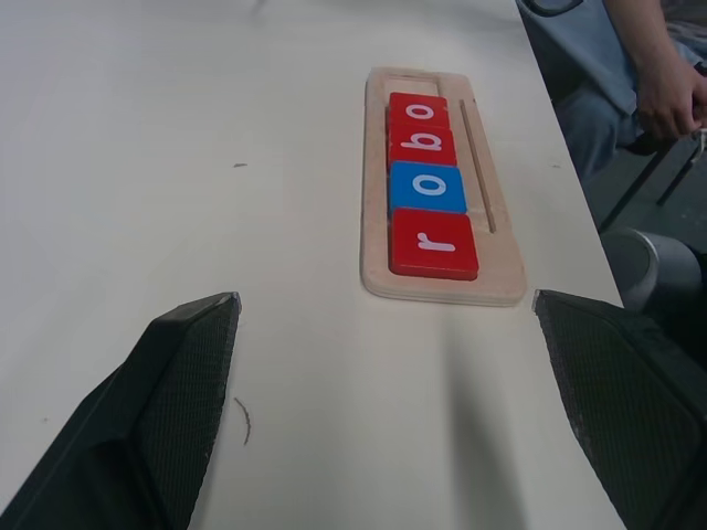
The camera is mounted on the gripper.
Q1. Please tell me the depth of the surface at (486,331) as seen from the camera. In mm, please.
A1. 168

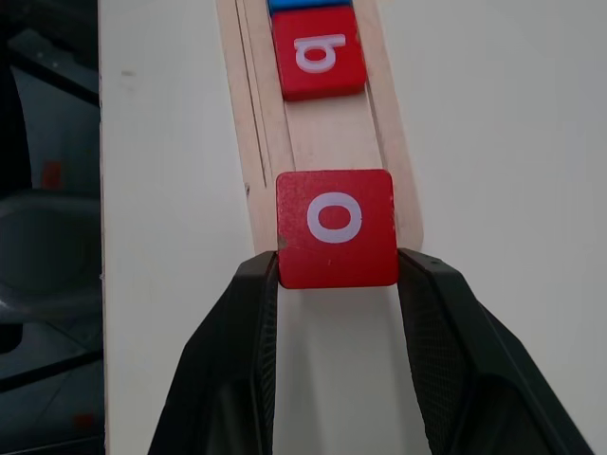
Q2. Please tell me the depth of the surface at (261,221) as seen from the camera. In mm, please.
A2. 137

